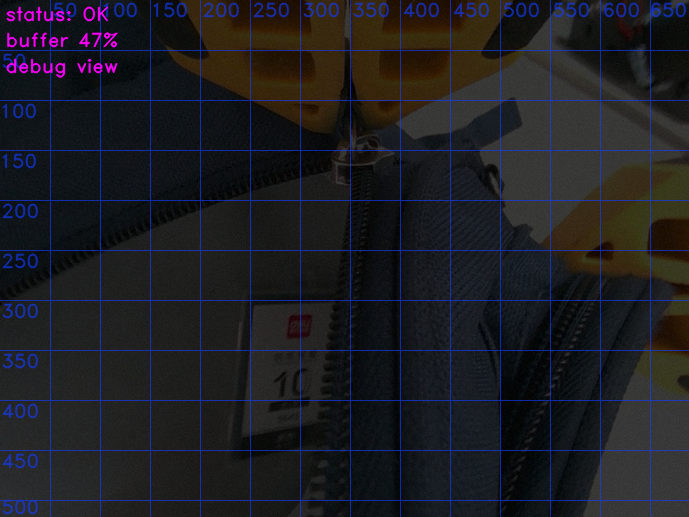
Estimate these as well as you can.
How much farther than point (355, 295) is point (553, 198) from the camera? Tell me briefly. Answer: Point (553, 198) sits deeper in the scene than point (355, 295), by 28.4cm.
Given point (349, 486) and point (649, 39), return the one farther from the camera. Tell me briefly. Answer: From the camera's viewpoint, the farther of point (349, 486) and point (649, 39) is point (649, 39).
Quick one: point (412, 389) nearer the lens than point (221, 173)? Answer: yes
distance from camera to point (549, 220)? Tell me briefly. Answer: Point (549, 220) has a depth from the camera of 36.4cm.
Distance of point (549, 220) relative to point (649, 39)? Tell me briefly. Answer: Measured in 3D, the distance from point (649, 39) to point (549, 220) is 18.5cm.
